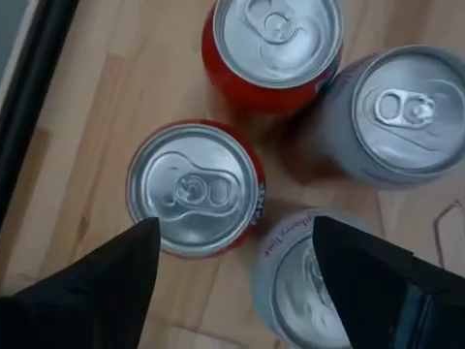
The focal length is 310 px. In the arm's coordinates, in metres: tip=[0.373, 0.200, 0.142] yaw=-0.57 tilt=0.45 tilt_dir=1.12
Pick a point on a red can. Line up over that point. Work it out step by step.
Red can: pixel (197, 187)
Where the gripper would land: (232, 228)
Gap right in the image ~ -0.014 m
Gap up in the image ~ 0.016 m
Image right, in the arm's axes = (cos(yaw), sin(yaw)) = (cos(-0.57), sin(-0.57)) = (0.842, -0.540)
Image up, in the arm's axes = (-sin(yaw), cos(yaw)) = (0.540, 0.842)
Move = gap right * image right + gap up * image up = -0.014 * (0.842, -0.540) + 0.016 * (0.540, 0.842) = (-0.003, 0.021) m
Target = tip + move = (0.373, 0.200) + (-0.003, 0.021) = (0.370, 0.221) m
Length of the move = sqrt((-0.003)**2 + 0.021**2) = 0.021 m
Lined up before the move (within 0.02 m)? 0.021 >= 0.02, so no
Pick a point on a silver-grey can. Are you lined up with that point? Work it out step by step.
Silver-grey can: pixel (310, 281)
Where the gripper would land: (232, 228)
Gap right in the image ~ 0.031 m
Gap up in the image ~ -0.022 m
Image right, in the arm's axes = (cos(yaw), sin(yaw)) = (cos(-0.57), sin(-0.57)) = (0.842, -0.540)
Image up, in the arm's axes = (-sin(yaw), cos(yaw)) = (0.540, 0.842)
Move = gap right * image right + gap up * image up = 0.031 * (0.842, -0.540) + (-0.022) * (0.540, 0.842) = (0.014, -0.035) m
Target = tip + move = (0.373, 0.200) + (0.014, -0.035) = (0.387, 0.165) m
Length of the move = sqrt(0.014**2 + (-0.035)**2) = 0.038 m
Lined up (within 0.02 m)? 0.038 >= 0.02, so no
